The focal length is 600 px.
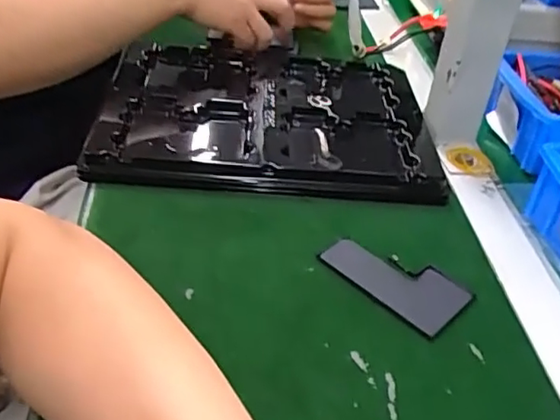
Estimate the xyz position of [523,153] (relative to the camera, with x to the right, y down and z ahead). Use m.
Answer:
(0.212, -0.049, 0.519)

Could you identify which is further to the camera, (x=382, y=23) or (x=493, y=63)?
(x=382, y=23)

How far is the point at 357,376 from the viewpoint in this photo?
35.1cm

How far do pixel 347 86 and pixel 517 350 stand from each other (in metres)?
0.329

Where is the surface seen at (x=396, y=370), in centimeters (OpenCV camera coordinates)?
(6.9, 9.5, 35.3)

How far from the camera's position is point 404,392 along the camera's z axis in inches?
13.54

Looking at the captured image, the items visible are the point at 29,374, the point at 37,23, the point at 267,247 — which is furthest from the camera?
the point at 37,23

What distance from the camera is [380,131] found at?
1.749 feet

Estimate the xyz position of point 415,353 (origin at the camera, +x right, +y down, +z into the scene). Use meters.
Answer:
(0.083, 0.088, 0.364)

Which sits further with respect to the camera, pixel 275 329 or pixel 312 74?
pixel 312 74

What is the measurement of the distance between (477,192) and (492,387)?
19.6cm

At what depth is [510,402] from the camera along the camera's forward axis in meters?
0.344

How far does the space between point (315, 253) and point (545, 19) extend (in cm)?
33.2

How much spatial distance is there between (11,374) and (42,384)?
2.2cm

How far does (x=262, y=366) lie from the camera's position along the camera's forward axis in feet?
1.144

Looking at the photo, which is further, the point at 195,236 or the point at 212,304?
the point at 195,236

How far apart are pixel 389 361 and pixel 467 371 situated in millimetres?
47

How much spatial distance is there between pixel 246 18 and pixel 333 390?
43.0cm

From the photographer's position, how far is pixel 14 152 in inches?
26.98

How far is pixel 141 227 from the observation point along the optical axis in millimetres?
434

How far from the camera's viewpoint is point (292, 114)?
0.528 m

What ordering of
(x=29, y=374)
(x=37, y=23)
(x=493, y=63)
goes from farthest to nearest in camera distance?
(x=37, y=23) > (x=493, y=63) > (x=29, y=374)

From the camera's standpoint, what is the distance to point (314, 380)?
0.347 metres
